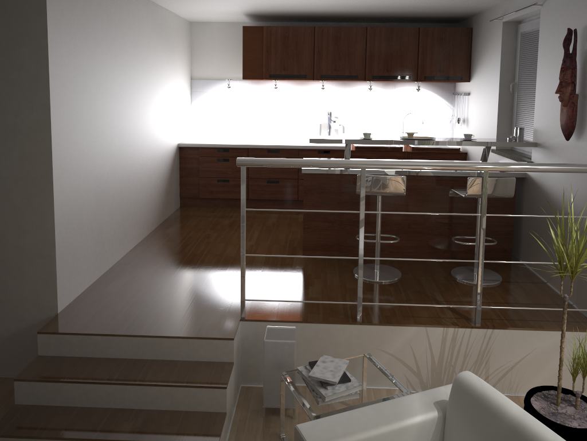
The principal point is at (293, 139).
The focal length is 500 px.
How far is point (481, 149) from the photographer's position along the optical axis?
5521 millimetres

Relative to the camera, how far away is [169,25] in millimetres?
5695

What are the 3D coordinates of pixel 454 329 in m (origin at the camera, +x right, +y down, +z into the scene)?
(1.03, 1.21, 3.20)

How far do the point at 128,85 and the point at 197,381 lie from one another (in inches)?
104

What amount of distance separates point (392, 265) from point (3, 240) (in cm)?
294

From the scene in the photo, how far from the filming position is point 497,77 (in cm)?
507

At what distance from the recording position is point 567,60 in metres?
3.47

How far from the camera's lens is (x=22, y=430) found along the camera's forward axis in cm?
262

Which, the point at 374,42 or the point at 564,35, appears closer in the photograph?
the point at 564,35

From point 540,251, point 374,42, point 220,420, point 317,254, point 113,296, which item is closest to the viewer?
point 220,420

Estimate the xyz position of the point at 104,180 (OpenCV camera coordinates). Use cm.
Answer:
(-150, 32, 400)

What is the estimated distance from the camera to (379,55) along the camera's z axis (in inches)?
234

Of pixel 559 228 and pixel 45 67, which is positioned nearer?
pixel 559 228

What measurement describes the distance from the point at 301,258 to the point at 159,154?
79.1 inches

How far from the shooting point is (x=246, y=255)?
3234 mm

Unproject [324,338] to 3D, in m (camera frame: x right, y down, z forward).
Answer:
(0.20, 1.28, 3.24)

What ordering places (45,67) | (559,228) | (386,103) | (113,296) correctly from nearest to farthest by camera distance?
(559,228), (45,67), (113,296), (386,103)

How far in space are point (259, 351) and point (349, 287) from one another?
34.0 inches

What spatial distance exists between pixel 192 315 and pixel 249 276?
76 centimetres

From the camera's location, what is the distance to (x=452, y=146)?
633 cm

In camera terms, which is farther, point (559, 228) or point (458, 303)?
point (458, 303)

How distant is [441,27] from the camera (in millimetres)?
5893

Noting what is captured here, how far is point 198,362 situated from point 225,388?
312mm
